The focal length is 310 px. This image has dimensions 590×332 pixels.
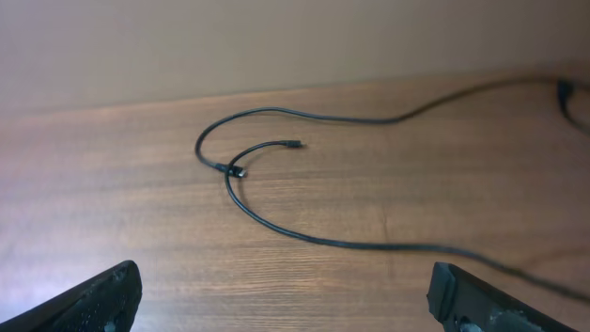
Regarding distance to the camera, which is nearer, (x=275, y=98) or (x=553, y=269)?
(x=553, y=269)

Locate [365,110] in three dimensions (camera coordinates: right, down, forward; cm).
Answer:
(11.5, -9.0, 49.8)

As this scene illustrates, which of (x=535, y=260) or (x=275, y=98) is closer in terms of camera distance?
(x=535, y=260)

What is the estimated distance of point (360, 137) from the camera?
44.9 cm

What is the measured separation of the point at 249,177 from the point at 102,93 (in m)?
0.380

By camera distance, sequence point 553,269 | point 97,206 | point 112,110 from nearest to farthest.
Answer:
point 553,269 → point 97,206 → point 112,110

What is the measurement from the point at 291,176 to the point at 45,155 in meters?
0.418

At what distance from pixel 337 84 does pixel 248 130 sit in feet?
0.645

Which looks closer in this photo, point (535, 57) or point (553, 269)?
point (553, 269)

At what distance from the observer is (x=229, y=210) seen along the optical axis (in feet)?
1.221

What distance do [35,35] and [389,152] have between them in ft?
1.983

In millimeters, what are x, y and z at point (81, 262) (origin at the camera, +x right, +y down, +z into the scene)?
(-240, 109, 335)

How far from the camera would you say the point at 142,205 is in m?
0.390

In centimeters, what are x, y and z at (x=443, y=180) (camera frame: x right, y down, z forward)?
(18.3, 1.7, 37.6)

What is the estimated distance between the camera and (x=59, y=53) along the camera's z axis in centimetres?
51.9

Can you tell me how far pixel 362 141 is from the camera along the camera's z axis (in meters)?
0.444

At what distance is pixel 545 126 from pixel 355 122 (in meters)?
0.263

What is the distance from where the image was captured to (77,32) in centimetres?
49.6

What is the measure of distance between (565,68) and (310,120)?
0.460 meters

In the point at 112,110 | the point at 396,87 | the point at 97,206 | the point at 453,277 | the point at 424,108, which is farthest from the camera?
the point at 112,110

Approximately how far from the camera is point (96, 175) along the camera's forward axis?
0.443 metres

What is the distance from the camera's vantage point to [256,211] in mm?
367

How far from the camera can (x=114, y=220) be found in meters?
0.376
